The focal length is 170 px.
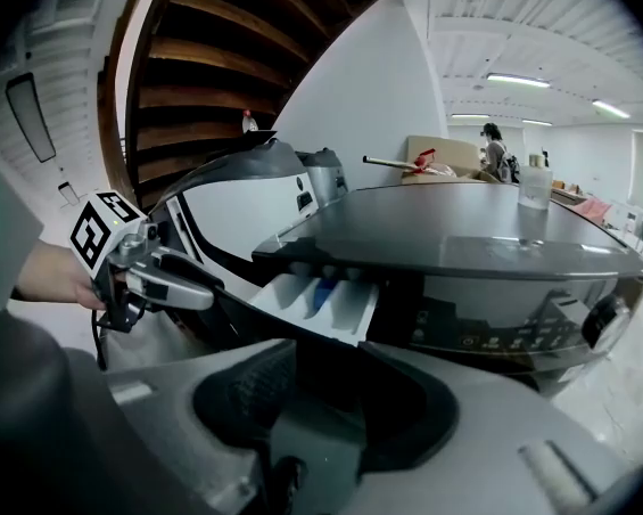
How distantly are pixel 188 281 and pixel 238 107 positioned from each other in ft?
5.00

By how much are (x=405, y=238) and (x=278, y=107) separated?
1.88 m

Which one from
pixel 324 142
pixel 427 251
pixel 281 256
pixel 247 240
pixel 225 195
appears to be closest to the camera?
pixel 427 251

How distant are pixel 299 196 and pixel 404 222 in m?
0.48

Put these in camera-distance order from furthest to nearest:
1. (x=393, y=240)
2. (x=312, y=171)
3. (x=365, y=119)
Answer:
(x=365, y=119), (x=312, y=171), (x=393, y=240)

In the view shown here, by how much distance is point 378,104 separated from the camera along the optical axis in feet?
3.58

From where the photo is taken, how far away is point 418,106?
0.99m

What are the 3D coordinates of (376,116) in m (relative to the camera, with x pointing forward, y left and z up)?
(1.155, -0.450, 1.171)

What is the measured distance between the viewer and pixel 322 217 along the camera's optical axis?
1.044 ft

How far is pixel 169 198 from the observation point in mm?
457

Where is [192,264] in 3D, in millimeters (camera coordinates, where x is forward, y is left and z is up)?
(209, 180, -10)

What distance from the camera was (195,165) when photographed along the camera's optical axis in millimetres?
1192

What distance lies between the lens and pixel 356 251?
0.19 m

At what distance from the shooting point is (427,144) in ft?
3.51

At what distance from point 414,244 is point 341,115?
161.5 centimetres

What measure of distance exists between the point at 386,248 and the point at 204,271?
9.33 inches

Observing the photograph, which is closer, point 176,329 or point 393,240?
point 393,240

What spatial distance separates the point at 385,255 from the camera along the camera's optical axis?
6.52 inches

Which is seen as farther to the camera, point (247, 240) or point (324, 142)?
point (324, 142)

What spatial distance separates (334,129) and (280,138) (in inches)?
21.98

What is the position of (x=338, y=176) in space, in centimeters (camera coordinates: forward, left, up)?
(120.2, -12.5, 60.6)

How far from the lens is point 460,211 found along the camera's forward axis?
0.763 ft
